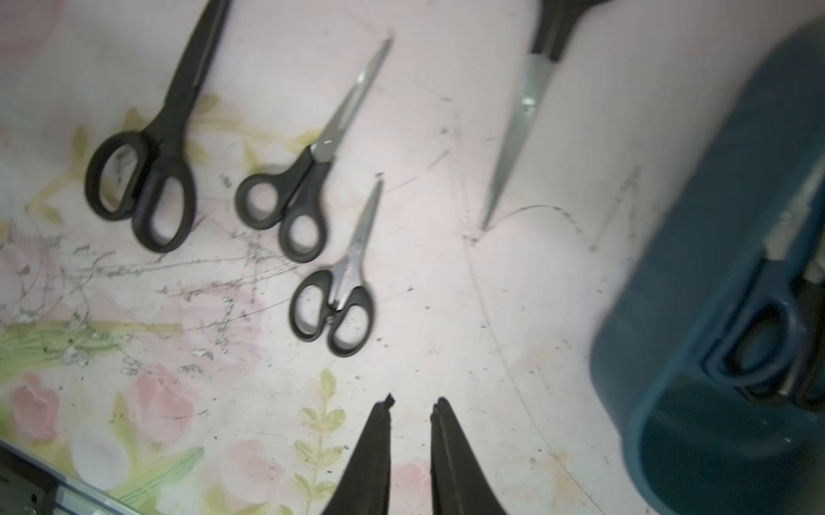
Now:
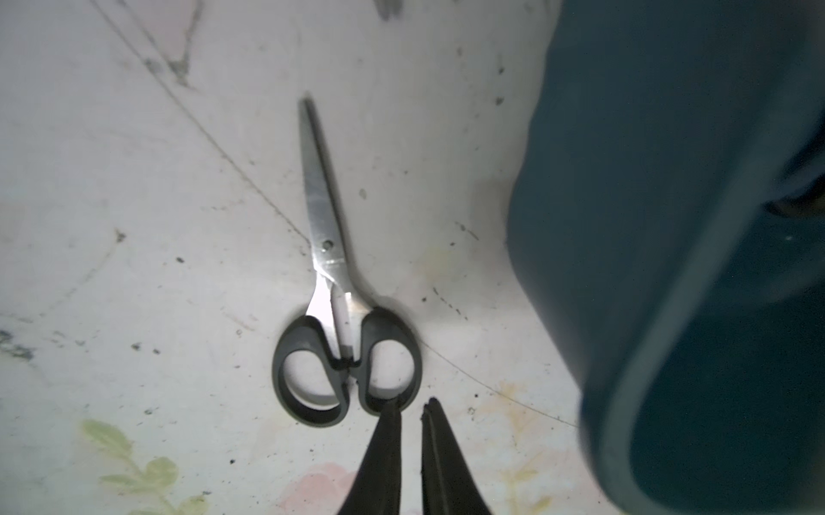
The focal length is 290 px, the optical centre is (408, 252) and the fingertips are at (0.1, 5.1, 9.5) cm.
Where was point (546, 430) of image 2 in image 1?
[579, 503]
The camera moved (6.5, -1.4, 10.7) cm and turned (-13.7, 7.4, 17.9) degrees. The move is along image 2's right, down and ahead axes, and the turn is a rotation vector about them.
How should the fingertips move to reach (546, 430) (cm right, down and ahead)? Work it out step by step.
Match in image 1: (579, 503)
Lens distortion: small, but non-square pixels can throw off triangulation
Depth ≈ 15.8 cm
Right of the camera ≈ 7.6 cm
Down from the camera ≈ 9.1 cm
Offset = (right, down, depth) − fingertips = (7.6, 9.1, 15.8) − (0.1, 5.1, 9.5) = (7.5, 4.0, 6.3) cm
Between the fingers? no
